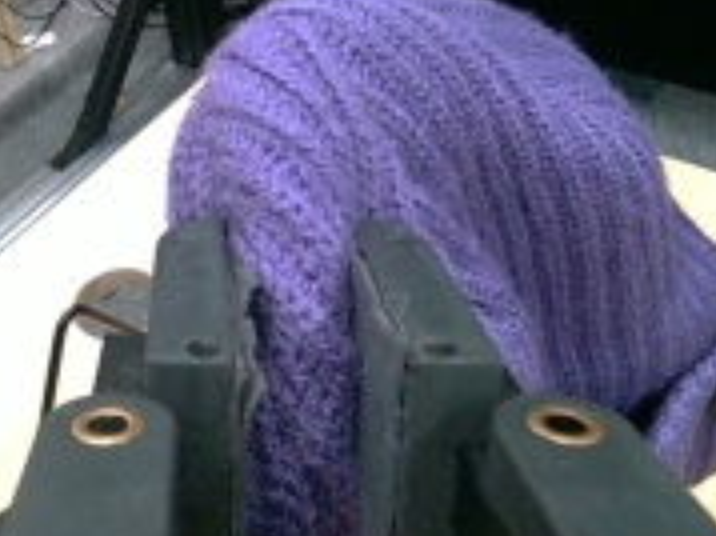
How far is the spot at pixel (210, 270) from where the picture was taken? Write numbers in words.
=> nine centimetres
Need depth of the spot at pixel (158, 530) from the camera. Write numbers in words.
=> six centimetres
Give me the depth of the spot at pixel (114, 254). Write numbers in words.
=> forty-seven centimetres
Which is the closer of the two, the spot at pixel (406, 526) or the spot at pixel (38, 190)?
=> the spot at pixel (406, 526)
From this vantage point, how far off is the spot at pixel (266, 278)? Write numbers in words.
=> ten centimetres
Judging from the image, how far is the spot at pixel (114, 254) from the spot at pixel (158, 530)? Write numbers in words.
=> forty-three centimetres
How far into the scene is the spot at pixel (494, 146), counting from the camera? Write numbers in words.
=> thirteen centimetres
